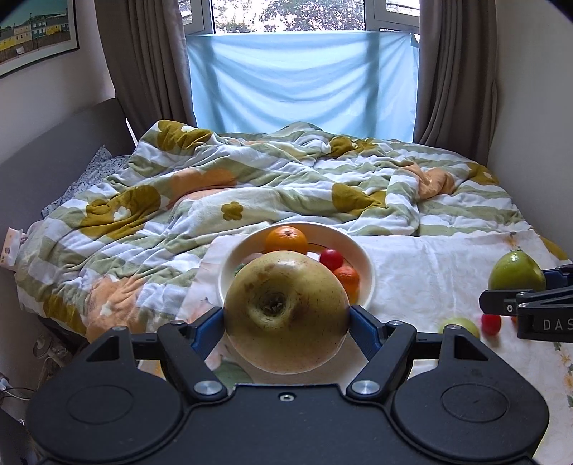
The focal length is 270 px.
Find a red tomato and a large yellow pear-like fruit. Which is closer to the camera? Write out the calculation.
Red tomato: pixel (491, 323), depth ≈ 25.2 cm
Large yellow pear-like fruit: pixel (287, 311), depth ≈ 11.7 cm
Compare the depths: 11.7 < 25.2
Closer: large yellow pear-like fruit
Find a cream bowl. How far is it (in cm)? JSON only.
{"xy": [365, 264], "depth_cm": 32.6}
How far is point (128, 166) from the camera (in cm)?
89.9
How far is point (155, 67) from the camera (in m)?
1.022
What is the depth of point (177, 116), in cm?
125.9
